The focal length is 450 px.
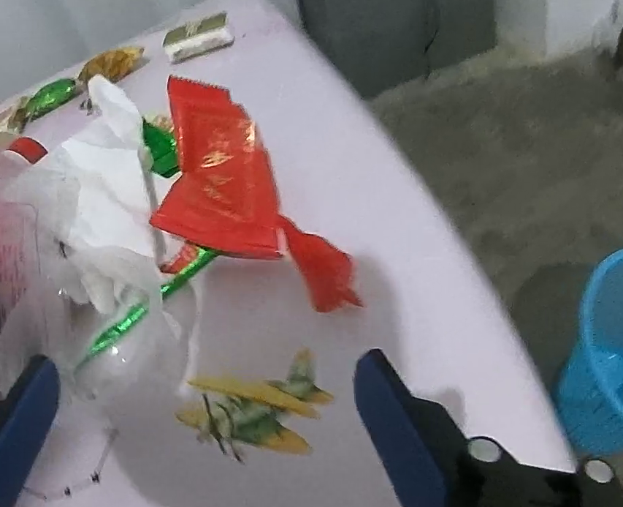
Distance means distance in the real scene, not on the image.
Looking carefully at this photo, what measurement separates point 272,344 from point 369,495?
85 millimetres

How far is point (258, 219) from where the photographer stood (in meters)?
0.229

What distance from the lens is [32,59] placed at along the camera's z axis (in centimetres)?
89.4

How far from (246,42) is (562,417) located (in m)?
0.653

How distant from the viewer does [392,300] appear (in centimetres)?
21.6

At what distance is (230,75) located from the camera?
40.1cm

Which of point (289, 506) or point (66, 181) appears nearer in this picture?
point (289, 506)

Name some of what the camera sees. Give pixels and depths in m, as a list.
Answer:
- red wrapper (223,179): 0.233 m
- crumpled white bag (106,186): 0.225 m
- cup (135,362): 0.216 m

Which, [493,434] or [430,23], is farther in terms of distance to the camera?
[430,23]

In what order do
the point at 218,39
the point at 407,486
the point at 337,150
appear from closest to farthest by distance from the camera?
the point at 407,486
the point at 337,150
the point at 218,39

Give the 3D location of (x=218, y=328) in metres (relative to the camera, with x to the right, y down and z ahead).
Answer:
(-0.046, 0.038, 0.222)

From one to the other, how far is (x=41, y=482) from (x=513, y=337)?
0.801ft

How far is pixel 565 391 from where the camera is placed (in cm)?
54.9

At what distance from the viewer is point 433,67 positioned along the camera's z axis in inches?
45.70

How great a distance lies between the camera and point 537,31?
1.126 metres

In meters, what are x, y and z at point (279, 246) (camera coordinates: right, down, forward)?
(-0.016, -0.004, 0.226)

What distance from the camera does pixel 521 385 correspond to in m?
0.180

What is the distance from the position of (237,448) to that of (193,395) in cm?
3.6
